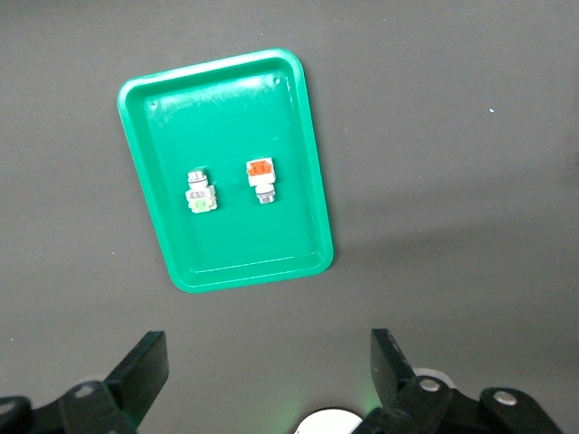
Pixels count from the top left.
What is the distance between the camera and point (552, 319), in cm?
58.8cm.
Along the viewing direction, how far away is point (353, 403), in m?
0.655m.
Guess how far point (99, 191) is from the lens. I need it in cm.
55.3cm.
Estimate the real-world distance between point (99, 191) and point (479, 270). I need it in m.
0.626m.
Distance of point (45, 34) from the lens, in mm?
490mm.
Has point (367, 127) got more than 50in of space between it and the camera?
Nope.
